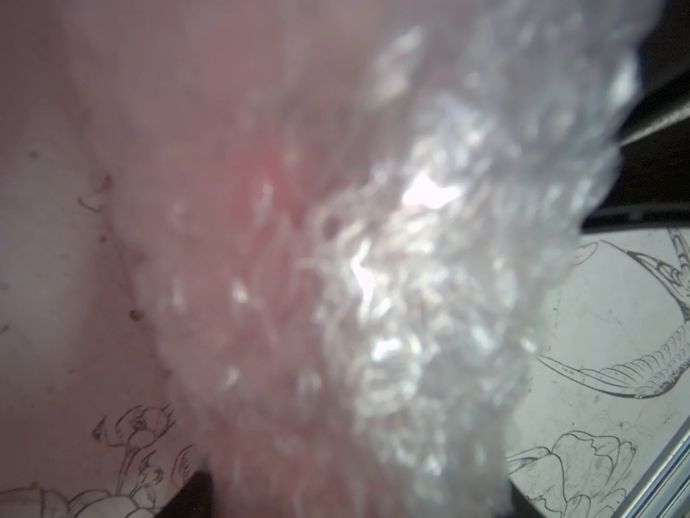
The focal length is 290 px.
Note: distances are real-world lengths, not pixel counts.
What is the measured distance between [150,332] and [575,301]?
0.541 ft

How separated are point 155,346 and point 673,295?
0.232 metres

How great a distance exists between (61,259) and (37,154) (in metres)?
0.024

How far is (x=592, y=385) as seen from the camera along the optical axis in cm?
14.6

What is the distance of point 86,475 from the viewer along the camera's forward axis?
0.298 ft

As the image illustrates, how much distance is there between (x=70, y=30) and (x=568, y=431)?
0.238 meters

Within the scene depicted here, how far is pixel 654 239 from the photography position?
131mm

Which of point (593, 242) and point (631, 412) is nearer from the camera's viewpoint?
point (593, 242)

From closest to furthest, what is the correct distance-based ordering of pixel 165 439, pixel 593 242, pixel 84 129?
pixel 84 129, pixel 165 439, pixel 593 242

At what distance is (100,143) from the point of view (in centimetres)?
7.2

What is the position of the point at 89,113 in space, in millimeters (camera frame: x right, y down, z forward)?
(-61, -32, 70)

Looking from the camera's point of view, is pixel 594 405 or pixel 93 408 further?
pixel 594 405

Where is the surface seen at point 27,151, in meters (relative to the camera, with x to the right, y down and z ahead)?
(-0.072, -0.023, 0.068)

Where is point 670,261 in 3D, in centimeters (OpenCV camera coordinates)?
(16.1, 0.1, 13.8)

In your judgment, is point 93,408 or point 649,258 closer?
point 93,408

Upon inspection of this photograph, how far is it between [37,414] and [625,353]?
0.784ft

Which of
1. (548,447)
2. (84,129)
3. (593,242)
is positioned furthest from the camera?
(548,447)

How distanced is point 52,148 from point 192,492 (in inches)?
3.17

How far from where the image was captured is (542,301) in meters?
0.123

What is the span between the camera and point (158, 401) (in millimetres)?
91

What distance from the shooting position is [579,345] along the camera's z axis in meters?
0.136

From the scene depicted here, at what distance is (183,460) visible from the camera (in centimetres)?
9.8

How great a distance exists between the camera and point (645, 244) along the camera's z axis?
5.13 inches
